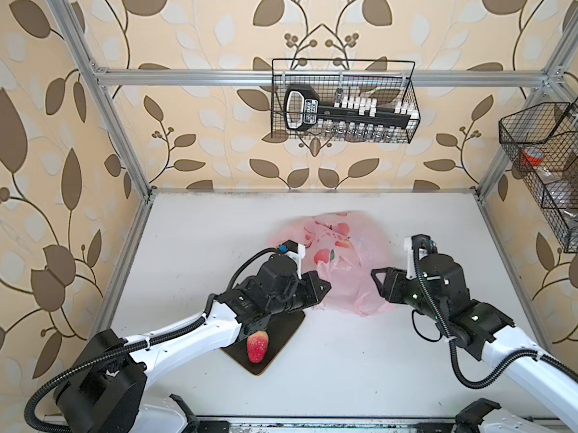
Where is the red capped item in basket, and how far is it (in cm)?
(534, 154), 89.2 cm
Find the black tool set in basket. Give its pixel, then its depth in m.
(304, 110), 0.860 m
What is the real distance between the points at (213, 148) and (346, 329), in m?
0.69
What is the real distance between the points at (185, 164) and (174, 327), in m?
0.79
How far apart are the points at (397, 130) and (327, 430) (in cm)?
71.5
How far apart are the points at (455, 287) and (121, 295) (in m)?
0.86
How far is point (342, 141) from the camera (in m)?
1.13
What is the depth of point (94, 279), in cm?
98.3
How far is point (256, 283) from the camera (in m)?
0.64
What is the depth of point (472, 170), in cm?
119.5
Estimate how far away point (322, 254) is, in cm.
93.5
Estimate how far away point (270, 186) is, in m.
1.25
